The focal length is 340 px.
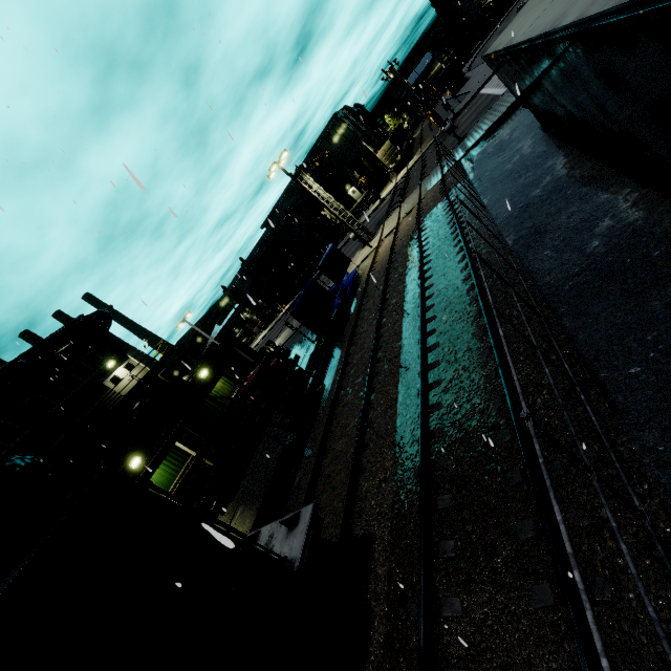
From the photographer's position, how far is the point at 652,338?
5.30 m

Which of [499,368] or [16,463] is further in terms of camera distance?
[16,463]

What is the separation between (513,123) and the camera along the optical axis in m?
19.1

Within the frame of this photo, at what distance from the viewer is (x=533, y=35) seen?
706 centimetres

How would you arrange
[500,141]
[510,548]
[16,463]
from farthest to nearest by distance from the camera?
[500,141]
[16,463]
[510,548]

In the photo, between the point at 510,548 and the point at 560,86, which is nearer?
the point at 510,548

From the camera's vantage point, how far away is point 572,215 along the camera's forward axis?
9.02 m

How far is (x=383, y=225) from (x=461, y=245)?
18.3 meters

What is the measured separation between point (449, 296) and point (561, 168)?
5774mm

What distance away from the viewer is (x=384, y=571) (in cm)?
622

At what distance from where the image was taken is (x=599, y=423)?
477cm

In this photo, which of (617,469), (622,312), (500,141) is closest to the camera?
(617,469)

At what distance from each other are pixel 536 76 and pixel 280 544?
12.8m

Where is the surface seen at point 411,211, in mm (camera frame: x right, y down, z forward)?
(5671, -9269, 25031)

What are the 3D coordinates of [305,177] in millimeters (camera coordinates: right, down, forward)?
(-2519, -13301, 28281)

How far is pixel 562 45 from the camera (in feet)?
18.6

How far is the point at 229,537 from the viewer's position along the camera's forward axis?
5.27 m

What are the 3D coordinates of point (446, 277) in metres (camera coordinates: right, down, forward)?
(3.97, -2.09, 12.04)

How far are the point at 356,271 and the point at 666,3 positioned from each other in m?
22.9

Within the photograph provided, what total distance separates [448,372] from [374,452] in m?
2.80

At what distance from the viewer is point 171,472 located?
1736 cm

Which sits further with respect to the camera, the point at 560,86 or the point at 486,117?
the point at 486,117

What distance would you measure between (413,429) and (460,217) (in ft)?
34.4
